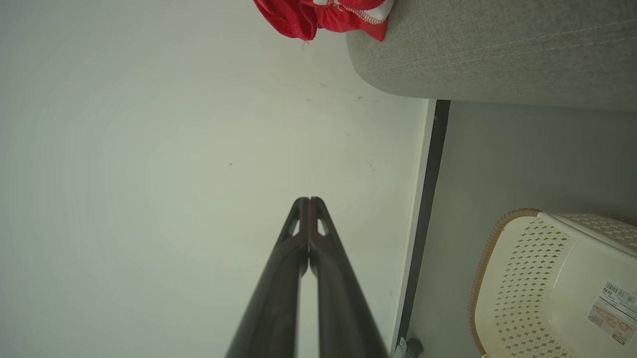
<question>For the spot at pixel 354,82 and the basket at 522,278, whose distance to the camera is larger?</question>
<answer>spot at pixel 354,82</answer>
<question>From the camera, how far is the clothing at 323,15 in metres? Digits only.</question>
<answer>0.258</answer>
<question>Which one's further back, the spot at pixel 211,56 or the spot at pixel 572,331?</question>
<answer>spot at pixel 211,56</answer>
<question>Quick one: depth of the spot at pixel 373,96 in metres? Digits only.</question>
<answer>0.584</answer>
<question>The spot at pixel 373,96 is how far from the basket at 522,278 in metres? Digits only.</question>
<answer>0.479</answer>
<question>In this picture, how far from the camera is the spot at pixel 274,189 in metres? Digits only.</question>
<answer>0.659</answer>
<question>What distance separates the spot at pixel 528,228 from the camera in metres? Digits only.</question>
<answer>0.349</answer>
